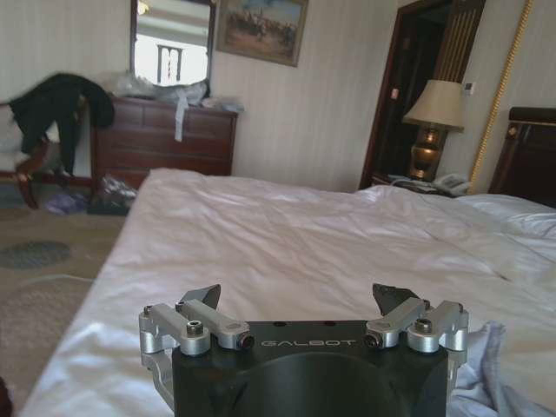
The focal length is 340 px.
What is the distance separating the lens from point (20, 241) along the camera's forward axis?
6.694 ft

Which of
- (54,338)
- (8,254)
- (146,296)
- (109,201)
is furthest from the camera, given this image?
(109,201)

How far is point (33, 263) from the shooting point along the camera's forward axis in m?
1.842

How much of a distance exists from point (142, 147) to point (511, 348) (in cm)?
285.4

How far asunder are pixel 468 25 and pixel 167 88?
2.411 meters

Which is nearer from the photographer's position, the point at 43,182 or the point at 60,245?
the point at 60,245

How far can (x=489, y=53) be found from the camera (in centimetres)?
239.1

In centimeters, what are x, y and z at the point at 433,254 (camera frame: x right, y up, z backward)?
(47.1, -12.9, -104.3)

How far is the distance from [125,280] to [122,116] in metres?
2.487

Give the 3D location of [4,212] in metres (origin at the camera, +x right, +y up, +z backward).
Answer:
(-1.955, 0.004, -2.408)

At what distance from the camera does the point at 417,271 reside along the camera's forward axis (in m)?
0.930

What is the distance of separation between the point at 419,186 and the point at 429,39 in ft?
6.456

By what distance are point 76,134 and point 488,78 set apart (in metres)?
2.970

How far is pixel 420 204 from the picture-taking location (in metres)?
1.520

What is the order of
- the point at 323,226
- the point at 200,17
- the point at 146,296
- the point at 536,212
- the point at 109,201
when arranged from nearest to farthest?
the point at 146,296
the point at 323,226
the point at 536,212
the point at 109,201
the point at 200,17

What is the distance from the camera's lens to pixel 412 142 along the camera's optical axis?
3813 millimetres

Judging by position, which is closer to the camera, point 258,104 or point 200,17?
point 200,17

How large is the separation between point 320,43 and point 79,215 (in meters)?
2.730

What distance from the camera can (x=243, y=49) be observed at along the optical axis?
3263mm

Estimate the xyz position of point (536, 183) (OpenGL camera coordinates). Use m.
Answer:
(1.498, 0.171, -1.982)

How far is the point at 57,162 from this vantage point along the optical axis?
2549mm

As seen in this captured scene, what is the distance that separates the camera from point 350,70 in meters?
3.604
